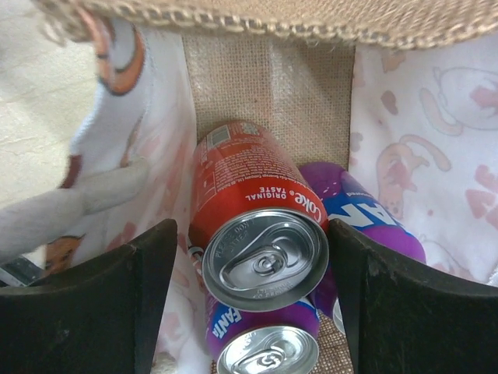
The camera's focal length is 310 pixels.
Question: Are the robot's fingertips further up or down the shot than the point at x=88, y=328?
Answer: up

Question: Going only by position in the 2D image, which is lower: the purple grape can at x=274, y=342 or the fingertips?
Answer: the purple grape can at x=274, y=342

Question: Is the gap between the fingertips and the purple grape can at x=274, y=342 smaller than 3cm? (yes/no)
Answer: no

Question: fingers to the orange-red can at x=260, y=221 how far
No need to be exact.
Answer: 3cm

